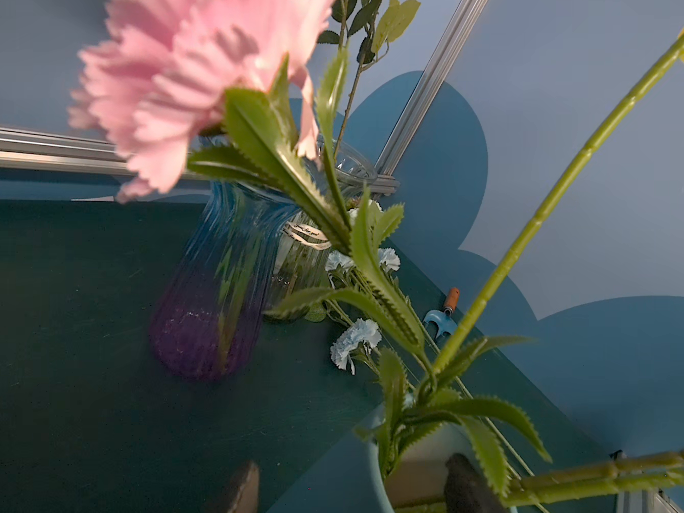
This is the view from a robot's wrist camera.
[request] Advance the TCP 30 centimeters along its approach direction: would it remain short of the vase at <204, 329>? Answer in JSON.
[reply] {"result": false}
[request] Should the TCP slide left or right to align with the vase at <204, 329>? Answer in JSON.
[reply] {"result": "left"}
